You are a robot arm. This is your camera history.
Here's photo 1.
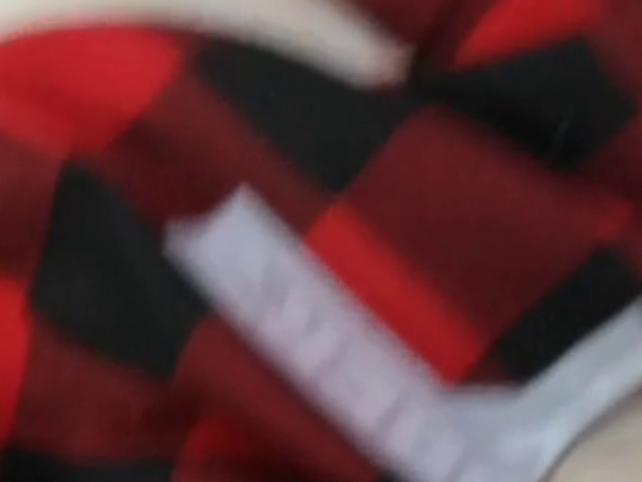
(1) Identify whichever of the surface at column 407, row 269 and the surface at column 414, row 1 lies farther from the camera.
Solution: The surface at column 414, row 1 sits farther back.
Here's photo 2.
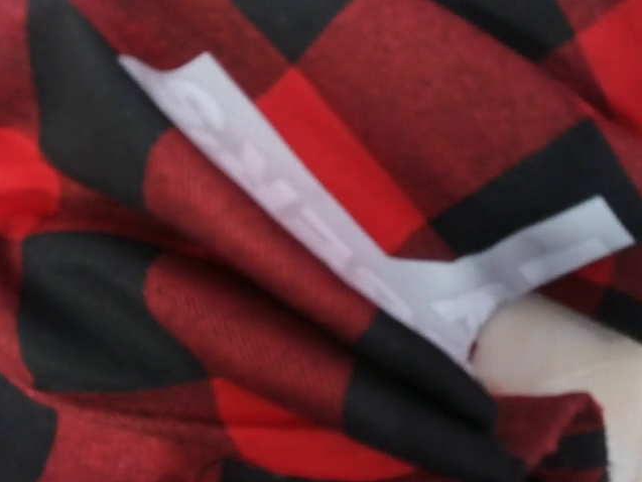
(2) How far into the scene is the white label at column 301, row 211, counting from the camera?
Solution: I'd say 10.0 centimeters.
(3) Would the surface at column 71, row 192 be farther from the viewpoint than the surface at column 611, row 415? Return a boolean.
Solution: True
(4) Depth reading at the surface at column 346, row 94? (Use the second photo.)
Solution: Its depth is about 9.3 centimeters.
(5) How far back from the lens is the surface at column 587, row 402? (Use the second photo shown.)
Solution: The camera is 9.1 centimeters from the surface at column 587, row 402.
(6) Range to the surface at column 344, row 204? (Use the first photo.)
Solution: The depth is 19.6 centimeters.
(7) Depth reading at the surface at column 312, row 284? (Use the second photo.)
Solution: That's 9.7 centimeters.
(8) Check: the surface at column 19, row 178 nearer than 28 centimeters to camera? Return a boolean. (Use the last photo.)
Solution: True
